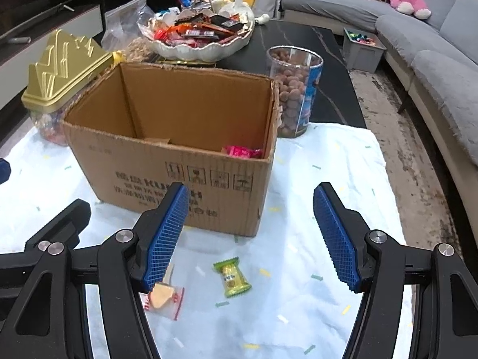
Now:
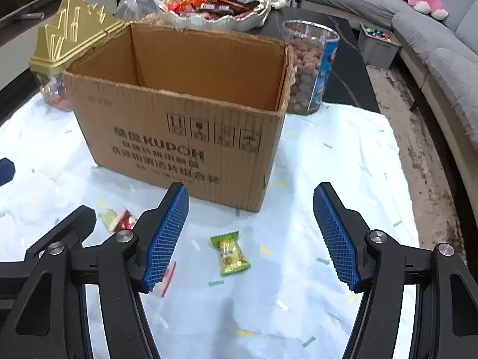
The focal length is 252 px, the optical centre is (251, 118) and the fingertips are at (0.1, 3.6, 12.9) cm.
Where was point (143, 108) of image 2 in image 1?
[143, 157]
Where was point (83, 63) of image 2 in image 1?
[79, 109]
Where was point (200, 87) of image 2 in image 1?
[191, 121]
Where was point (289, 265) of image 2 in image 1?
[287, 284]
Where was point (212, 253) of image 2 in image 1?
[216, 277]
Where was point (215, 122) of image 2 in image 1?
[210, 169]
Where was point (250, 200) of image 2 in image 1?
[246, 228]
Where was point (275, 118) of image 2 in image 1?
[265, 164]
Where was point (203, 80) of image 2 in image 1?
[193, 115]
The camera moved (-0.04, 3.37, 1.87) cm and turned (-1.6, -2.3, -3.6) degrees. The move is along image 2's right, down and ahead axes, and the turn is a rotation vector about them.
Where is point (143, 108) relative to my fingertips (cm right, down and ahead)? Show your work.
In image 1: (143, 157)
Lens distortion: too large to triangulate
Depth by eye ≈ 20.8 cm
Right of the camera ≈ -9.5 cm
Down from the camera ≈ -0.9 cm
From the fingertips = (right, down, depth) − fingertips = (-9.5, -0.9, 20.8) − (0.1, 3.6, 12.9) = (-9.6, -4.5, 7.9) cm
If I closed now, would that point be between the fingertips? no
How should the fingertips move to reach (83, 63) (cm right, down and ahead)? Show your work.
In image 1: (79, 109)
Lens distortion: too large to triangulate
Depth by eye ≈ 24.1 cm
Right of the camera ≈ -19.5 cm
Down from the camera ≈ -6.4 cm
From the fingertips = (right, down, depth) − fingertips = (-19.5, -6.4, 24.1) − (0.1, 3.6, 12.9) = (-19.6, -10.0, 11.2) cm
If I closed now, would that point be between the fingertips? no
